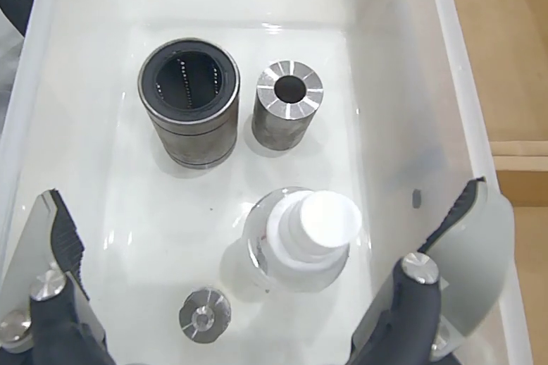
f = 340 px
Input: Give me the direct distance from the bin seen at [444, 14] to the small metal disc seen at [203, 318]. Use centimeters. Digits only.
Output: 18.2
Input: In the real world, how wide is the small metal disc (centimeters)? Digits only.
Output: 2.4
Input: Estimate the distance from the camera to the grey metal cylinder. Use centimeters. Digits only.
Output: 20.3
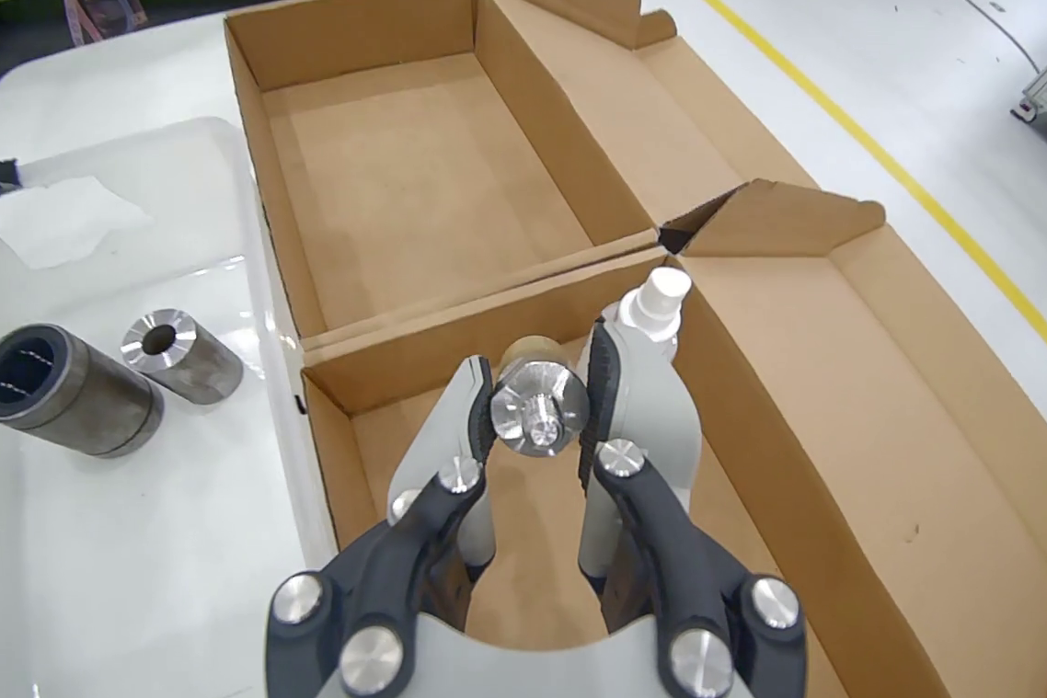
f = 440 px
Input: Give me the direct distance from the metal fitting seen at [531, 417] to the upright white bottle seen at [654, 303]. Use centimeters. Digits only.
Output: 7.7
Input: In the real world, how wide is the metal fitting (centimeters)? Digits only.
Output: 2.5
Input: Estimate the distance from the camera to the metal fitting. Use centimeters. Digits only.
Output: 11.2
